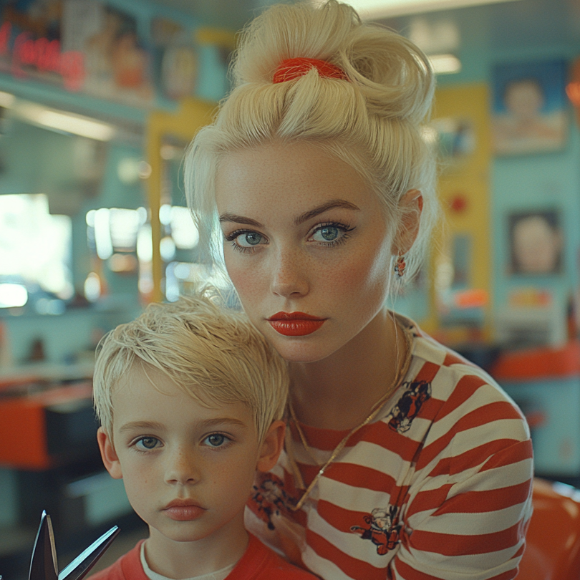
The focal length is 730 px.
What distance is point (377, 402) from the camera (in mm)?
1234

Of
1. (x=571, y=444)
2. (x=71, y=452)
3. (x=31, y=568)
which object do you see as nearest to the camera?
(x=31, y=568)

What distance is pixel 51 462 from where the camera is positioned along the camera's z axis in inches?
142

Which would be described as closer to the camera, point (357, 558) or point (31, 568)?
point (31, 568)

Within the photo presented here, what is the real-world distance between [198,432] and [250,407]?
0.29 feet

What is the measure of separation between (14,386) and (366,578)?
3.06m

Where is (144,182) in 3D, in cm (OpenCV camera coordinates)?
(-97, -72, 490)

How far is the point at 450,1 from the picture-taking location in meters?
4.50

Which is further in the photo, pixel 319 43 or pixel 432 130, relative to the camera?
pixel 432 130

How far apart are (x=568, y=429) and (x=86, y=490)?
389 centimetres

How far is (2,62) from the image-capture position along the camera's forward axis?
3853 millimetres

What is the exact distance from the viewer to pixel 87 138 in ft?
14.6

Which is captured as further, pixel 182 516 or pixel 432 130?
pixel 432 130

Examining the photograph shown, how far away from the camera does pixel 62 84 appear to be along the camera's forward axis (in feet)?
13.9

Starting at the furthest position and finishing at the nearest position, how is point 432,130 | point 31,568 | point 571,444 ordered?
point 571,444 → point 432,130 → point 31,568

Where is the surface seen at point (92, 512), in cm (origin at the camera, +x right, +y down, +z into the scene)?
(-118, 133, 432)

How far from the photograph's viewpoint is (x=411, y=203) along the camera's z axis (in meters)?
1.19

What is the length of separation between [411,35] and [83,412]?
3.69 meters

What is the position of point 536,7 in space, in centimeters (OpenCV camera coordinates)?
(168, -192, 498)

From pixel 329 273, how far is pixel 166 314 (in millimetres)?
251

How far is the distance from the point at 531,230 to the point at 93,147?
3.59 meters

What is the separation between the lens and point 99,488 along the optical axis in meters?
4.31

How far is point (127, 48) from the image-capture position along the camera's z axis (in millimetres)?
4741
